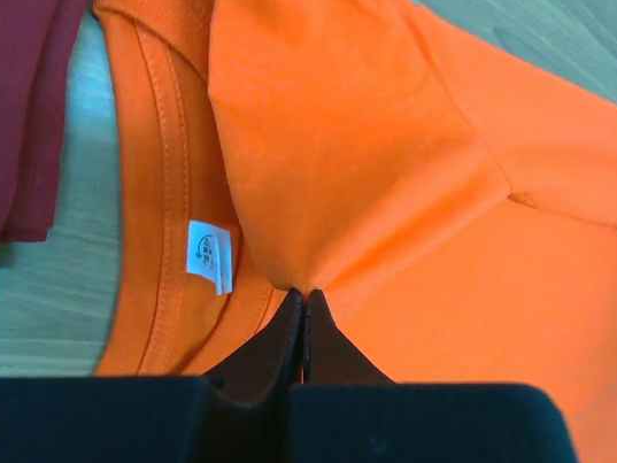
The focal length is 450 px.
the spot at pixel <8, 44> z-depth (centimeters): 13.7
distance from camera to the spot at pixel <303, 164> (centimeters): 19.7
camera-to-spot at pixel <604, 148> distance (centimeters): 30.8
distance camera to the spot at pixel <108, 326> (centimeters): 20.3
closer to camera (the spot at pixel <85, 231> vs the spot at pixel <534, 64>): spot at pixel <85, 231>
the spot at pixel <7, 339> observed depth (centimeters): 18.7
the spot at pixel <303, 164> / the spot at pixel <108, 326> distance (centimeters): 11.4
